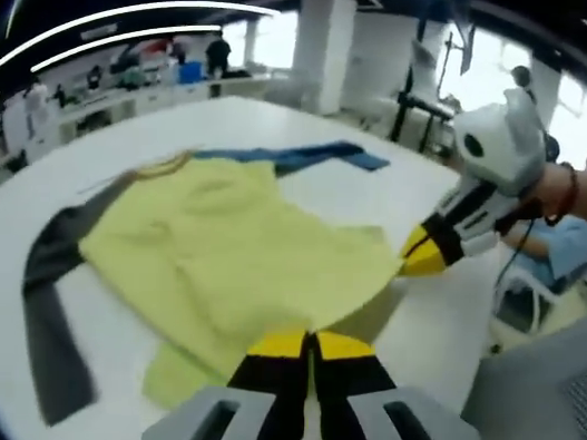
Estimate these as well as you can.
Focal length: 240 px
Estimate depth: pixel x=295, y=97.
approx. 2583mm
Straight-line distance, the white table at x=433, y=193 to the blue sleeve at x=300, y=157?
approx. 264mm
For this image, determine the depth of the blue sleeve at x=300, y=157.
approx. 426mm
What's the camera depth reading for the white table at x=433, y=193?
approx. 393mm
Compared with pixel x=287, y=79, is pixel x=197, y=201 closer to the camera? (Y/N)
Y
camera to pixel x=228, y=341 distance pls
approx. 151mm
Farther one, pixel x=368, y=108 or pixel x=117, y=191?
pixel x=368, y=108
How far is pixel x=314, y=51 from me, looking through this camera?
approx. 3610mm
